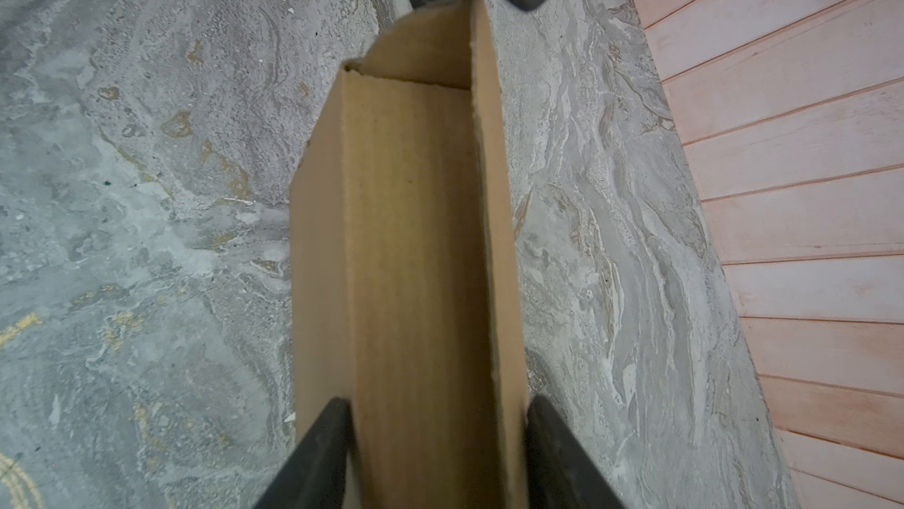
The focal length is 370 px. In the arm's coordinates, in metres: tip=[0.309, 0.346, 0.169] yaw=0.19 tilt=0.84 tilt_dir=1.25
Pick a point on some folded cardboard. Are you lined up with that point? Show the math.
Folded cardboard: pixel (408, 223)
Where the gripper would land if lowered straight down: (443, 419)
Offset right in the image ~ -0.010 m
Offset up in the image ~ 0.047 m
Image right, in the arm's axes = (cos(yaw), sin(yaw)) = (cos(0.19), sin(0.19)) = (0.982, 0.189)
Image up, in the arm's axes = (-sin(yaw), cos(yaw)) = (-0.189, 0.982)
Move = offset right * image right + offset up * image up = -0.010 * (0.982, 0.189) + 0.047 * (-0.189, 0.982) = (-0.019, 0.044) m
Target = tip + move = (0.309, 0.346) + (-0.019, 0.044) = (0.290, 0.390) m
Length of the move = sqrt((-0.019)**2 + 0.044**2) = 0.048 m
Lined up (within 0.02 m)? 0.048 >= 0.02, so no
